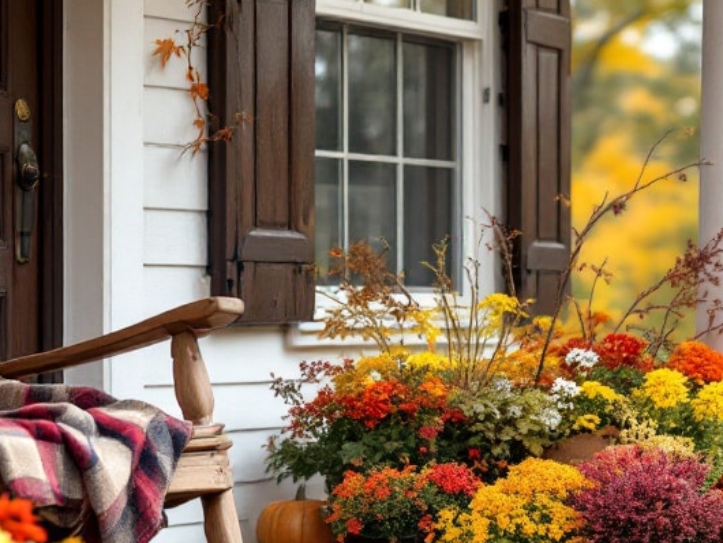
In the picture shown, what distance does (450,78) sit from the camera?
472 cm

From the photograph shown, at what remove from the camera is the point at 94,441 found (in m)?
2.53

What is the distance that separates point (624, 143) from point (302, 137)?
9.48m

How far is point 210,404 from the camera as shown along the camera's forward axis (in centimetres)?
282

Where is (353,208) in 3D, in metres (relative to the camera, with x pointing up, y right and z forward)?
(0.17, -0.02, 4.39)

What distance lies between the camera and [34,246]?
3.70 metres

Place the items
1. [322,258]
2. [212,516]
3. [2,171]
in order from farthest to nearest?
1. [322,258]
2. [2,171]
3. [212,516]

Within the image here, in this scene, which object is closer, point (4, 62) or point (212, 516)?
point (212, 516)

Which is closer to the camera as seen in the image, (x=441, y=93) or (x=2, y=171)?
(x=2, y=171)

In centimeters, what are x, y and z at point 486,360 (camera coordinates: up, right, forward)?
(-22, 31, 403)

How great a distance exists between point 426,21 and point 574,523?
5.70 feet

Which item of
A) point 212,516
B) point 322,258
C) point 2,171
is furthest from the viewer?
point 322,258

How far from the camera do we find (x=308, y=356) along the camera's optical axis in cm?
415

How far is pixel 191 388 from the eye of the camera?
2.81 meters

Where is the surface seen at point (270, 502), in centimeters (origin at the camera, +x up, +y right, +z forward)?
(-59, -23, 407)

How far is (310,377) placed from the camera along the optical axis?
4.00 metres

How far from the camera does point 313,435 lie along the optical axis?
397 centimetres

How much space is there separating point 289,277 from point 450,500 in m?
0.76

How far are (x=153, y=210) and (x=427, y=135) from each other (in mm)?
1116

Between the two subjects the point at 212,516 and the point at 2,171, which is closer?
the point at 212,516

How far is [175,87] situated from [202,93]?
7cm

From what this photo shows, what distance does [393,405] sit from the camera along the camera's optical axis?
150 inches

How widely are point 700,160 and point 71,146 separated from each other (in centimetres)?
160
